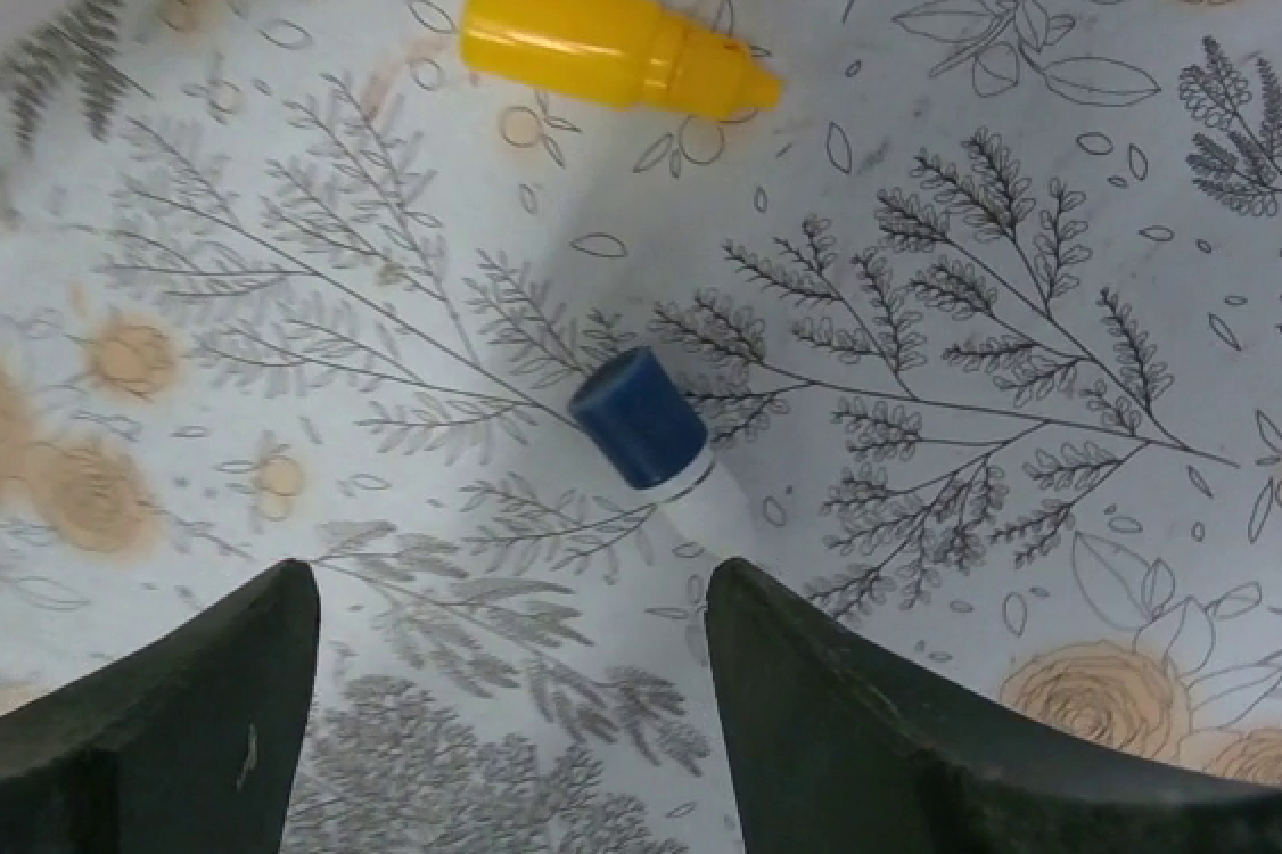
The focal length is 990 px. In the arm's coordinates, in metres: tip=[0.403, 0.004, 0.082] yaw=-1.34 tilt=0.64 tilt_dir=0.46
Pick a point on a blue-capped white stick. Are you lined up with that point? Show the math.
Blue-capped white stick: pixel (641, 415)
Going straight down, the gripper lands at: (570, 458)
Offset right in the picture ~ 0.017 m
Offset up in the picture ~ 0.015 m
Picture right, in the arm's axes = (cos(yaw), sin(yaw)) = (cos(-1.34), sin(-1.34)) = (0.229, -0.973)
Picture up, in the arm's axes = (-sin(yaw), cos(yaw)) = (0.973, 0.229)
Move = offset right * picture right + offset up * picture up = 0.017 * (0.229, -0.973) + 0.015 * (0.973, 0.229) = (0.018, -0.013) m
Goal = tip + move = (0.403, 0.004) + (0.018, -0.013) = (0.421, -0.009) m
Length of the move = sqrt(0.018**2 + (-0.013)**2) = 0.022 m
Lined up (within 0.02 m)? 0.022 >= 0.02, so no
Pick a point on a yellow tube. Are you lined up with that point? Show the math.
Yellow tube: pixel (611, 44)
Going straight down, the gripper lands at: (570, 458)
Offset right in the picture ~ 0.009 m
Offset up in the picture ~ 0.084 m
Picture right, in the arm's axes = (cos(yaw), sin(yaw)) = (cos(-1.34), sin(-1.34)) = (0.229, -0.973)
Picture up, in the arm's axes = (-sin(yaw), cos(yaw)) = (0.973, 0.229)
Move = offset right * picture right + offset up * picture up = 0.009 * (0.229, -0.973) + 0.084 * (0.973, 0.229) = (0.084, 0.010) m
Goal = tip + move = (0.403, 0.004) + (0.084, 0.010) = (0.487, 0.014) m
Length of the move = sqrt(0.084**2 + 0.010**2) = 0.085 m
Lined up (within 0.02 m)? 0.085 >= 0.02, so no
